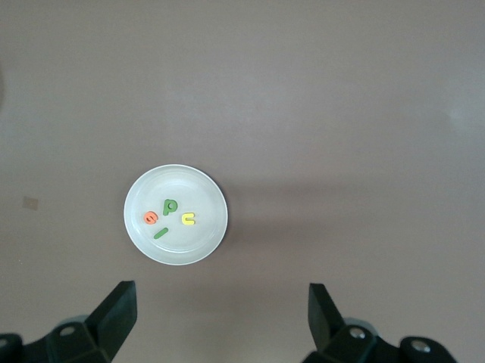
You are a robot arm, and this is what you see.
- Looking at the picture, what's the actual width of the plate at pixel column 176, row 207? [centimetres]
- 19.8 cm.
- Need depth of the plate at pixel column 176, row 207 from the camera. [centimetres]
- 57.5 cm.
